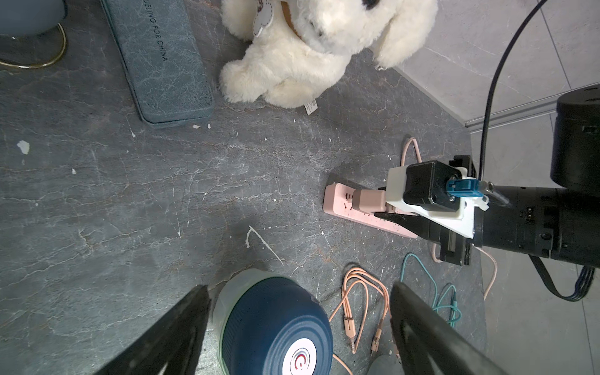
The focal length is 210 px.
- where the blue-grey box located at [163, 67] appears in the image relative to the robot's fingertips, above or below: above
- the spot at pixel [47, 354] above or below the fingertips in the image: below
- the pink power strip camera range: 313 millimeters
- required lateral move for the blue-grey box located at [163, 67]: left
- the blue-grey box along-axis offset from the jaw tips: 161 millimeters
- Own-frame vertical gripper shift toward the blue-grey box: up
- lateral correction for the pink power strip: right
